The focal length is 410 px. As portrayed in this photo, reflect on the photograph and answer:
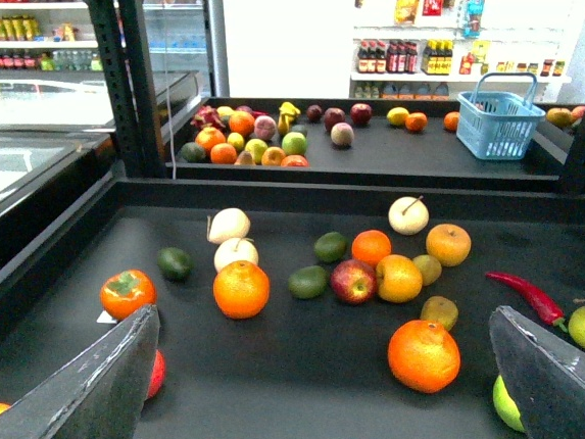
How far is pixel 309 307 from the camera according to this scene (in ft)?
2.378

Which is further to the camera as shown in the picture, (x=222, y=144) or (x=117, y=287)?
(x=222, y=144)

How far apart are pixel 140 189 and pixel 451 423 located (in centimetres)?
85.3

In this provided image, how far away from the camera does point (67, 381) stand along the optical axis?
0.238 feet

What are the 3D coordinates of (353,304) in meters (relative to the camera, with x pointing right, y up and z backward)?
(0.110, -0.154, -0.731)

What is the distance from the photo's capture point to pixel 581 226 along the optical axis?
3.126 feet

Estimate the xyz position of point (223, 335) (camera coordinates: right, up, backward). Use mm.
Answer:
(-116, -193, -671)

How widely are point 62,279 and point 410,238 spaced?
2.438 feet

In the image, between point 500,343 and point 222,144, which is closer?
point 500,343

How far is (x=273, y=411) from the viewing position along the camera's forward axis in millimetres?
551

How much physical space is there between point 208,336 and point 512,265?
617 mm

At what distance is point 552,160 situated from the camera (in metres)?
1.207

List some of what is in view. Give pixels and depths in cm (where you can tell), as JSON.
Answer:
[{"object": "red chilli", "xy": [527, 296], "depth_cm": 73.5}, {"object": "orange", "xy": [425, 355], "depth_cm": 54.7}, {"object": "lemon", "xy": [508, 405]}]

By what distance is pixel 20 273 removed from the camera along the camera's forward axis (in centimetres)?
70.8

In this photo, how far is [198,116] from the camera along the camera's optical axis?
1.531m

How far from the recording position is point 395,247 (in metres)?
0.897

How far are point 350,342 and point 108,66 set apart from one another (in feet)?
2.533

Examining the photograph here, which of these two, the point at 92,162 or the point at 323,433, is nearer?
the point at 323,433
